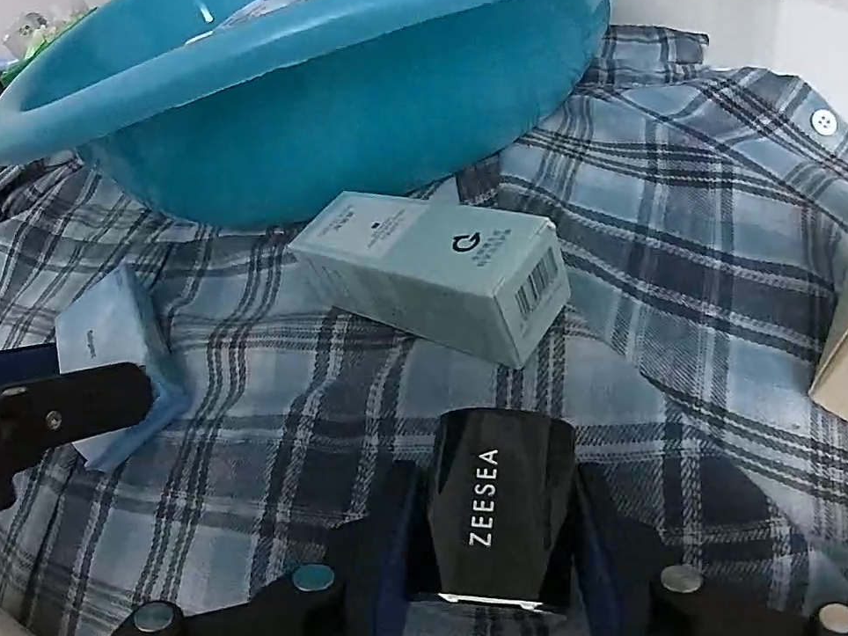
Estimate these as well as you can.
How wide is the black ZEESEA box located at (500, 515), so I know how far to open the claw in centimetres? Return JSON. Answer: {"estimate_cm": 2.9}
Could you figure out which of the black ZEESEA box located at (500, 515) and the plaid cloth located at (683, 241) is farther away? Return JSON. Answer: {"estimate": "plaid cloth"}
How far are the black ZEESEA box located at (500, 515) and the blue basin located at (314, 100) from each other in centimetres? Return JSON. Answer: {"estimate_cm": 11.5}
